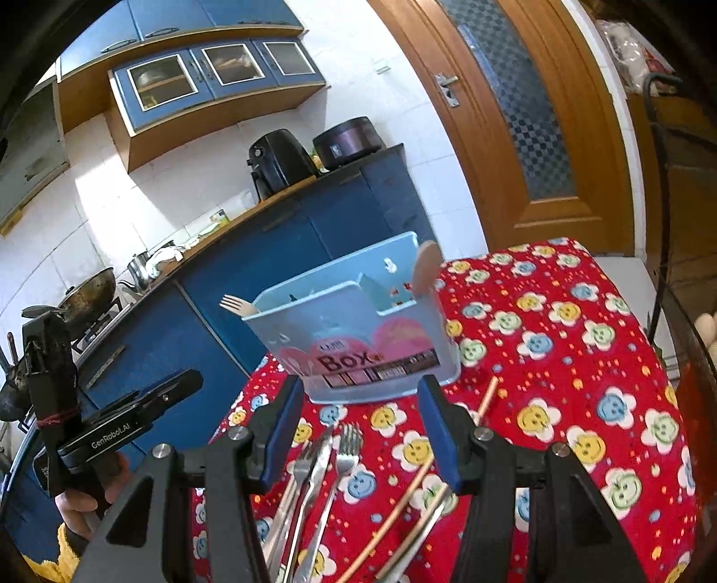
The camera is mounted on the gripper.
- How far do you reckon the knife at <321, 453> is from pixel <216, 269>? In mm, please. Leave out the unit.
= 582
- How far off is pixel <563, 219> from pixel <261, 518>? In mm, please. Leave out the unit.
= 1508
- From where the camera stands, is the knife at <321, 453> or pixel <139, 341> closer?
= knife at <321, 453>
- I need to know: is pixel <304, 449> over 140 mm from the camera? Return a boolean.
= true
